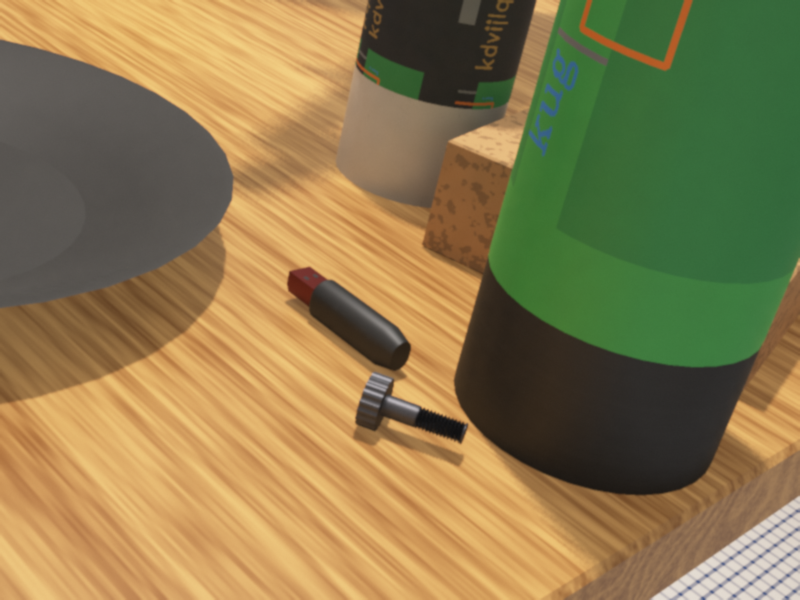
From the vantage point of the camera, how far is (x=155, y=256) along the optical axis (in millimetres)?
305

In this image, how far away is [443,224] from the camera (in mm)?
391

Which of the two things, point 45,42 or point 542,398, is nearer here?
point 542,398

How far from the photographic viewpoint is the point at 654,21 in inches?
9.65

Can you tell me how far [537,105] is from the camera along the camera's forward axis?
0.920 feet

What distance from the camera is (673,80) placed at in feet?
0.810

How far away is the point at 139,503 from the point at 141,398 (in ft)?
0.132

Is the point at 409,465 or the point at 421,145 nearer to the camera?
the point at 409,465

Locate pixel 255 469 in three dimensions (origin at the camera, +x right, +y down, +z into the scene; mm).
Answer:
(-34, 40, 272)

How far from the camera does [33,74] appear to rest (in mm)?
410

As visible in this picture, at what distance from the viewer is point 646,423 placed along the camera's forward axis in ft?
0.935

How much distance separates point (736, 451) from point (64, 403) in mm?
184

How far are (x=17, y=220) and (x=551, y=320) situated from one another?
0.547 ft

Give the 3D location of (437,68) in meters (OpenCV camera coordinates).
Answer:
(0.013, -0.081, 0.403)

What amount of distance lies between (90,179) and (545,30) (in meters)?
0.403

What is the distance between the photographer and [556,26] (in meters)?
0.275

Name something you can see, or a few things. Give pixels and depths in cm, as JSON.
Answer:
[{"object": "bolt", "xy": [402, 411], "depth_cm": 29.1}]

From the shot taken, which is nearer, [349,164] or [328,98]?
[349,164]
